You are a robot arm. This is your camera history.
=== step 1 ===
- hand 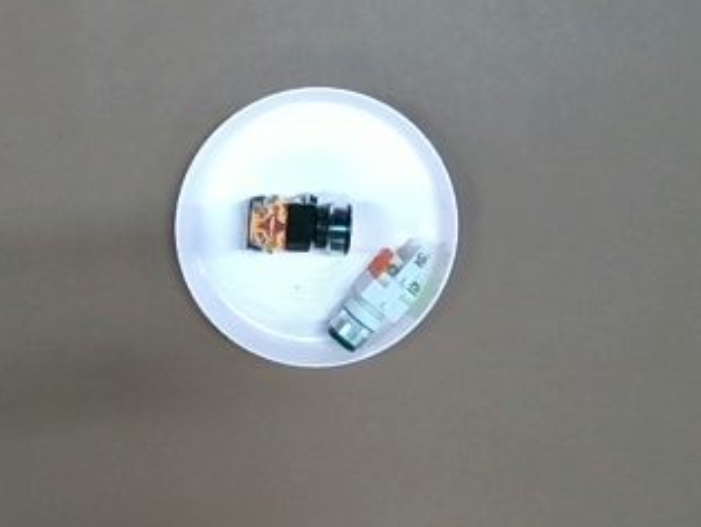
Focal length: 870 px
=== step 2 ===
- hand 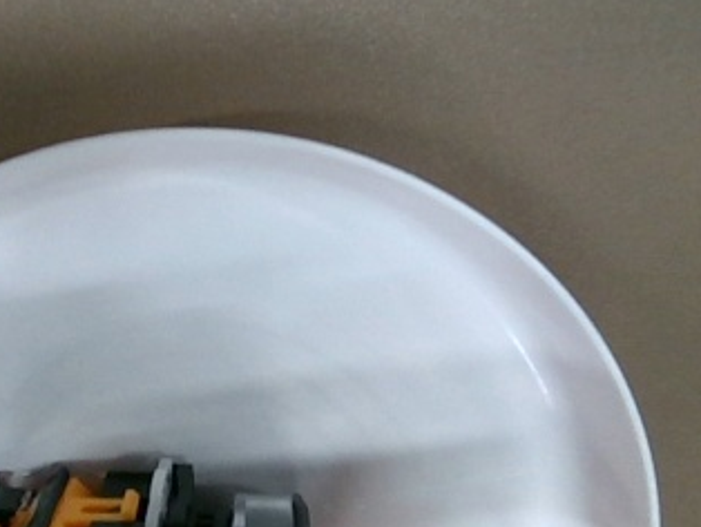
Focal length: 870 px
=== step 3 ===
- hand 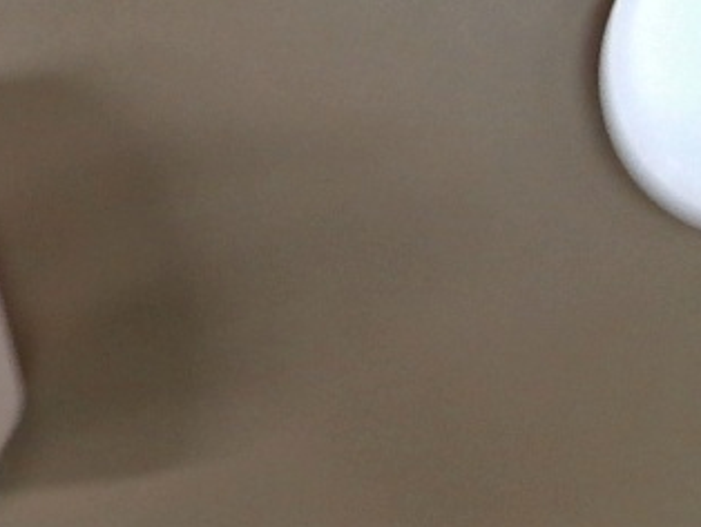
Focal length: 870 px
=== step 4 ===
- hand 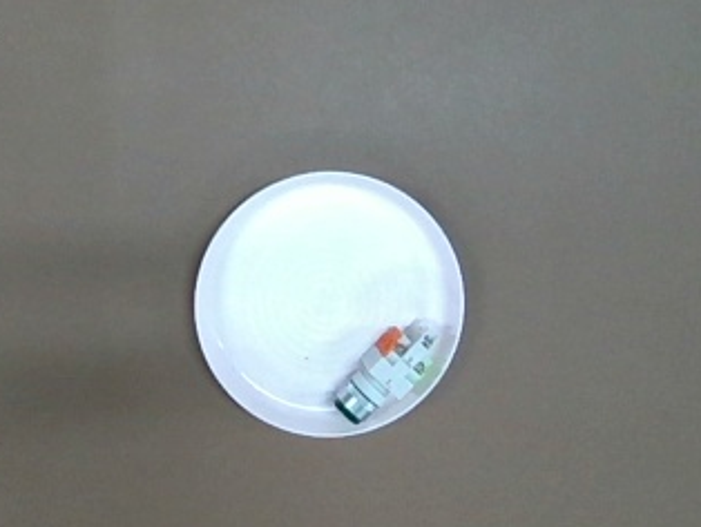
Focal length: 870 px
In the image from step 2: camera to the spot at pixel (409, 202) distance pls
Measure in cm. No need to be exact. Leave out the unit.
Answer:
16
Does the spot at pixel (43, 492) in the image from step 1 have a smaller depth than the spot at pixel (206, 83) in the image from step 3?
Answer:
Nope
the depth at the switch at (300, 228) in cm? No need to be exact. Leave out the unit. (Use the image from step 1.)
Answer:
55
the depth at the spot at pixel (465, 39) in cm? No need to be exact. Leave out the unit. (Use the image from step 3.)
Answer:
46
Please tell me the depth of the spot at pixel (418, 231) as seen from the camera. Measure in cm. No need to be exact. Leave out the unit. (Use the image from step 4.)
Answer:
61
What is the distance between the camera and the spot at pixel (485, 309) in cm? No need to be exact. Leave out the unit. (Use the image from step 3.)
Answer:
51
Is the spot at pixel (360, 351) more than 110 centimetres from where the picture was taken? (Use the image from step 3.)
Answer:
Nope
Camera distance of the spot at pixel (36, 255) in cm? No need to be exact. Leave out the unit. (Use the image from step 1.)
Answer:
57
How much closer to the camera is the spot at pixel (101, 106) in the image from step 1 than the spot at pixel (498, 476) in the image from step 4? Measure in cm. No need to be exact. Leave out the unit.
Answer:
9
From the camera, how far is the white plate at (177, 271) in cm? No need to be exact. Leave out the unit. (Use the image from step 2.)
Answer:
17
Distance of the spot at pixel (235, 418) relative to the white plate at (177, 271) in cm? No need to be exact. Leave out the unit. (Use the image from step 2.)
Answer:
3
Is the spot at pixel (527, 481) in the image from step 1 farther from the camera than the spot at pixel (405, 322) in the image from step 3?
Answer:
Yep
